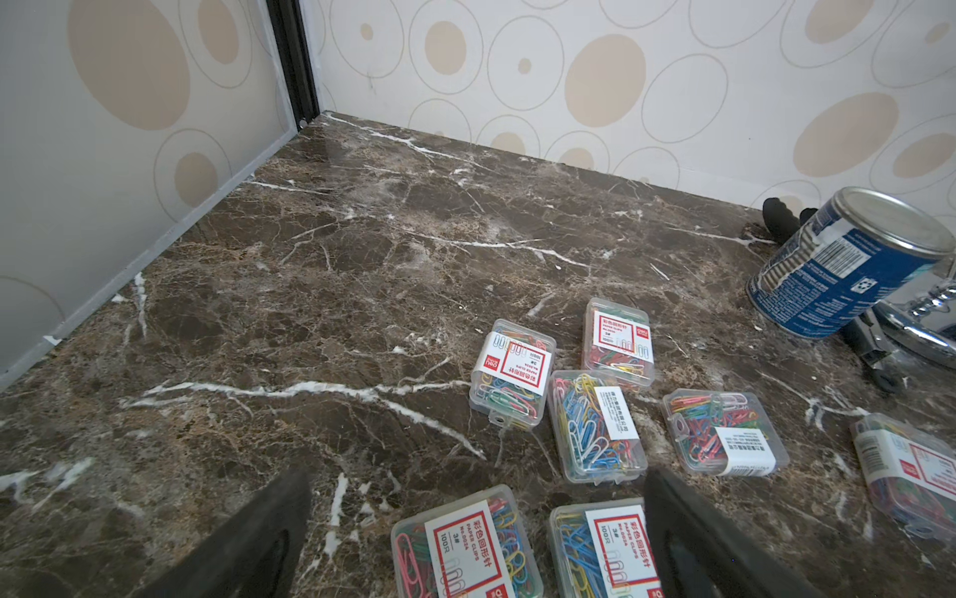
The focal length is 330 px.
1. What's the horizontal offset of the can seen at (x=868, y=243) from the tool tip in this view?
32.4 cm right
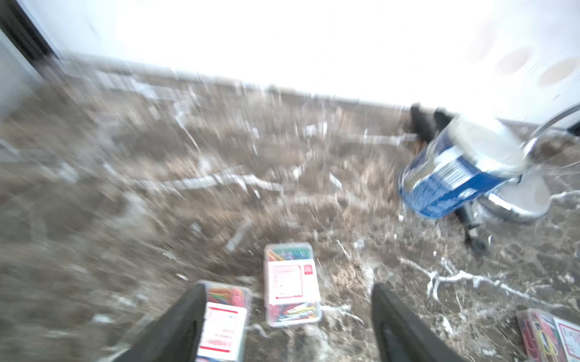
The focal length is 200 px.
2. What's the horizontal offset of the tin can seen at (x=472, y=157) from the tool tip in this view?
19.4 cm right
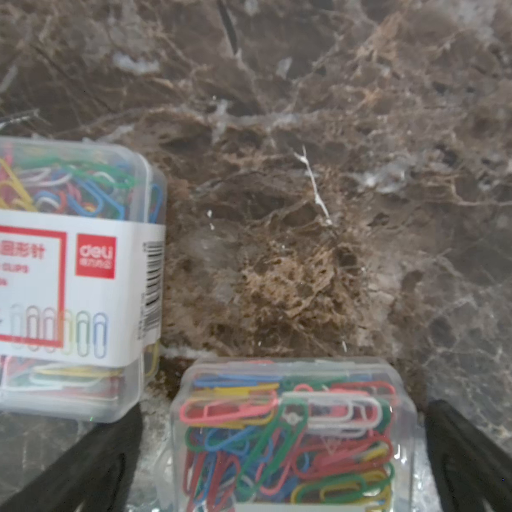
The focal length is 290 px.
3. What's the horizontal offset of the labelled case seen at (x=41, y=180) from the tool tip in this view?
6.0 cm left
